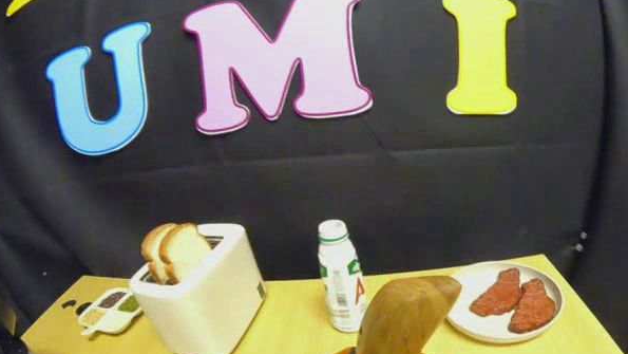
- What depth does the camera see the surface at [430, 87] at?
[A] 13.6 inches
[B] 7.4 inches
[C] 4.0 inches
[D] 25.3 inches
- D
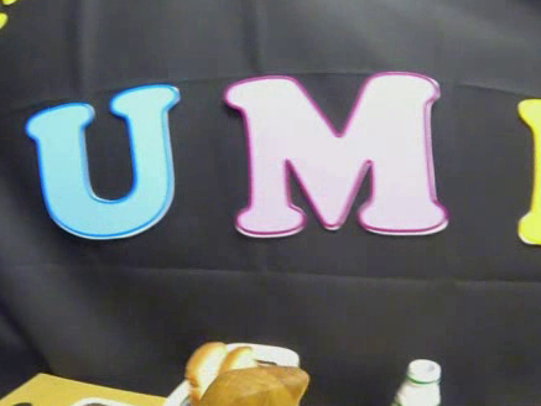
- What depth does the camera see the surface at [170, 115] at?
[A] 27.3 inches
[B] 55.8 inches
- A
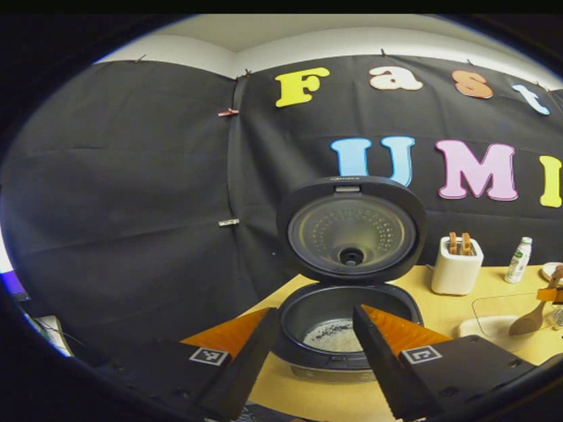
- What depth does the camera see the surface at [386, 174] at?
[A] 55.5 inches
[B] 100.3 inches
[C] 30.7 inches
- C
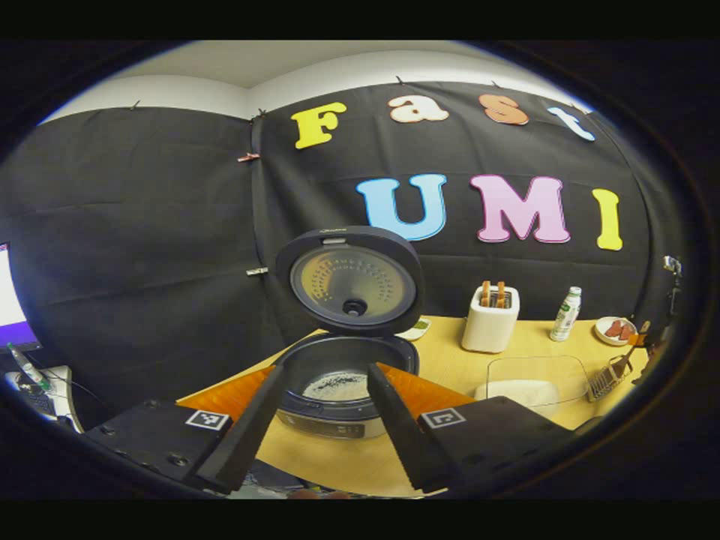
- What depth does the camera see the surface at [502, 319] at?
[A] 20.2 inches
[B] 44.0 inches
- A
